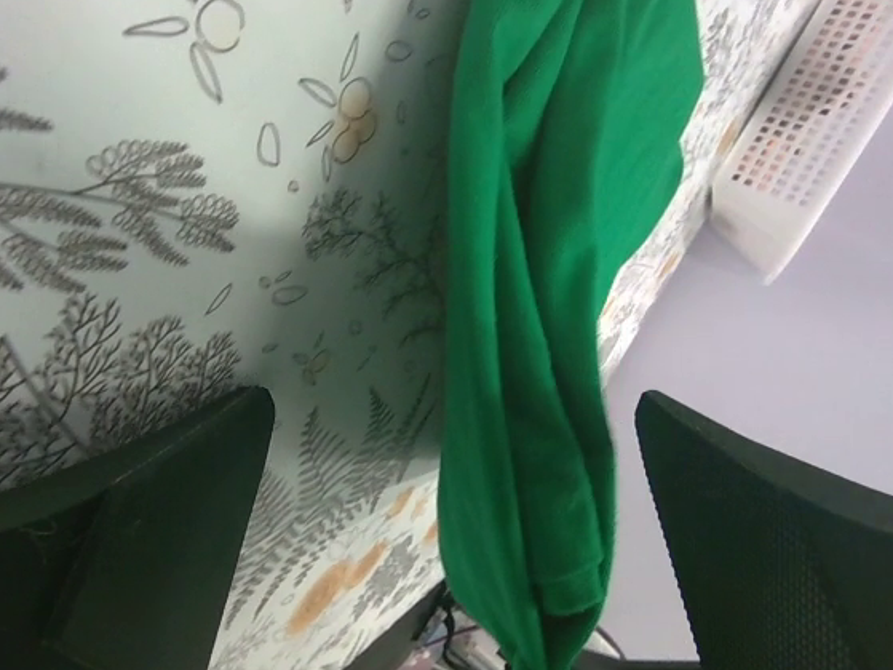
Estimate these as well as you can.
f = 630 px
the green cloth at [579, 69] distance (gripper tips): 0.084 meters
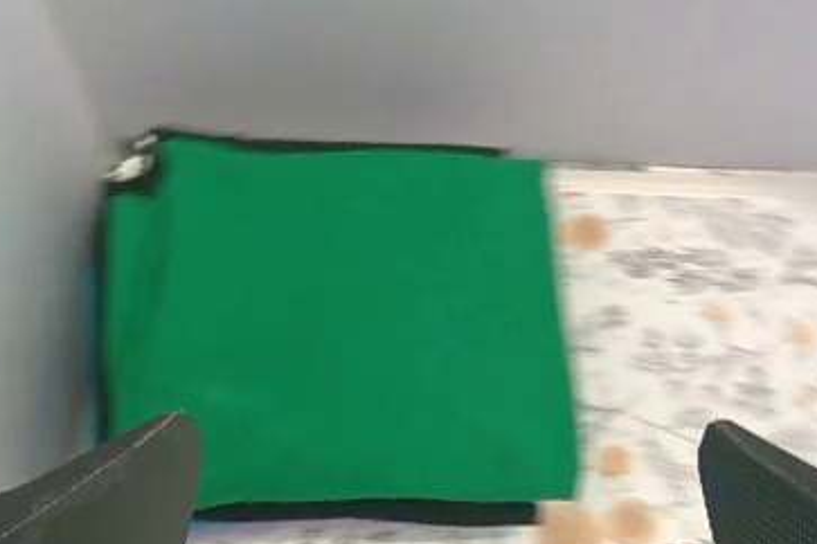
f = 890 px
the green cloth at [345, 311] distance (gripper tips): 0.332 meters
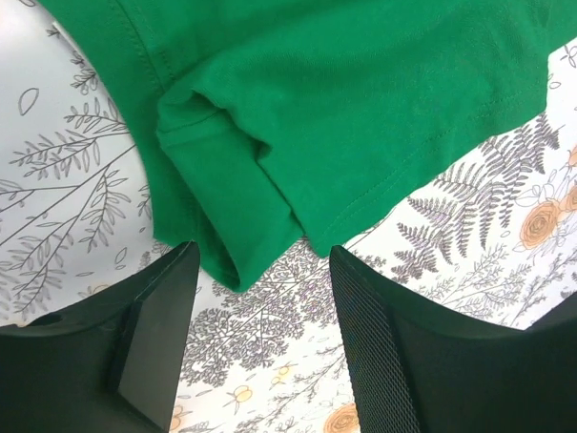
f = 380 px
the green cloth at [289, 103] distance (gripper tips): 0.064 meters
